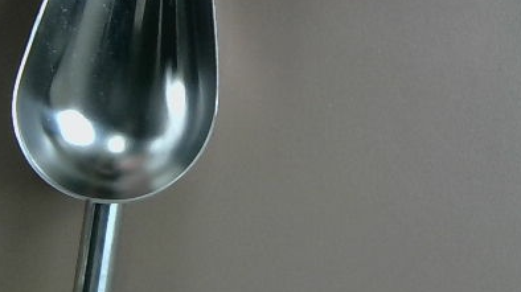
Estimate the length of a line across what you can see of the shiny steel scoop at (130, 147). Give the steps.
Real span ≈ 8.8 cm
Opposite edges: (20, 147), (204, 147)
Span in pixels = 204 - 20 = 184 px
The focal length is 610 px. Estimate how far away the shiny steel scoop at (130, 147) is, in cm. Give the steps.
Depth = focal length · real span / span in pixels = 610 · 8.8 / 184 = 29.2 cm
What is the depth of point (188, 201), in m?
0.34
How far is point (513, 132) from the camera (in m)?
0.34
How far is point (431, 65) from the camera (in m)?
0.34
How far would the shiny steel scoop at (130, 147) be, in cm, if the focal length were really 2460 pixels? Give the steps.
Depth = focal length · real span / span in pixels = 2460 · 8.8 / 184 = 117.7 cm
